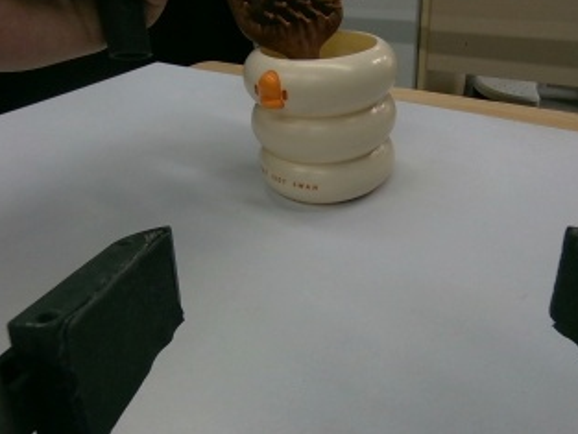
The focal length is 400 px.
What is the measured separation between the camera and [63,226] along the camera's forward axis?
0.30m

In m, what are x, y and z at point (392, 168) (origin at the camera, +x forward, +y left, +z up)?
(0.316, -0.083, 0.039)

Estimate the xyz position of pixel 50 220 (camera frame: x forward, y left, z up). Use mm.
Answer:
(313, 174, -3)

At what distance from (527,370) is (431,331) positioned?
4.4 centimetres

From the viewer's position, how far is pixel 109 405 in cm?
6.9

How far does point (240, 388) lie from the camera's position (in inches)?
7.14

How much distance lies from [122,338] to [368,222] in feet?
0.69

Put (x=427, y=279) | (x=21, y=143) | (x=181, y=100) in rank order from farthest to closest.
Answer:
1. (x=181, y=100)
2. (x=21, y=143)
3. (x=427, y=279)

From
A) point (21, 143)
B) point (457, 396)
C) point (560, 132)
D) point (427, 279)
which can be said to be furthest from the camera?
point (21, 143)

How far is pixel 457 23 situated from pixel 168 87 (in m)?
1.14

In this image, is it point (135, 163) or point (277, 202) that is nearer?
point (277, 202)

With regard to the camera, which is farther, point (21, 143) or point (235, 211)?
point (21, 143)

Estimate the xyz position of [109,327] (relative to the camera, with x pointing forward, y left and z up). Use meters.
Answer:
(0.068, 0.029, -0.018)

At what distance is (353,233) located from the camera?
0.850ft

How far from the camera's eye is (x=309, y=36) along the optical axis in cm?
26.2

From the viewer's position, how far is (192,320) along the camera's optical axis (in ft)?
0.71

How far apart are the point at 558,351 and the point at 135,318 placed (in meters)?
0.18

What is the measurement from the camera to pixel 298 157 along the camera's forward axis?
26.5cm

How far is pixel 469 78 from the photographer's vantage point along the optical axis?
6.119 feet

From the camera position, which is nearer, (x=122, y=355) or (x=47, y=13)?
(x=122, y=355)

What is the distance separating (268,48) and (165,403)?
0.22m

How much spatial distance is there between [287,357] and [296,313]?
2.7 centimetres

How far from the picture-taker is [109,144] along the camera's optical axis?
414 millimetres
